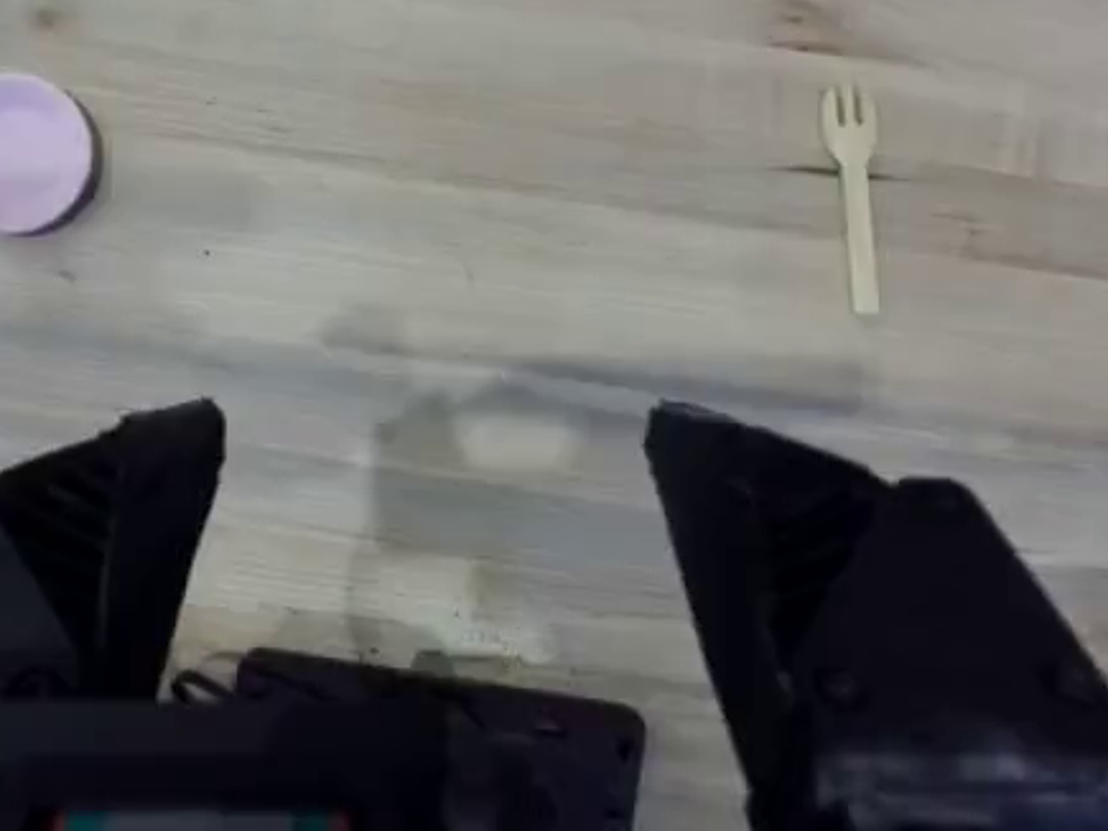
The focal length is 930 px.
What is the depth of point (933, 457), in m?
0.462
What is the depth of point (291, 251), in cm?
46.8
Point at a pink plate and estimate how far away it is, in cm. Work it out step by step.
Pixel: (16, 146)
Opposite edges: (14, 75), (14, 233)
Apparent span = 233 - 75 = 158 px
Real span ≈ 7.8 cm
Depth = focal length * real span / apparent span = 930 * 7.8 / 158 = 45.9 cm
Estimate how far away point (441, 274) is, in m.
0.467
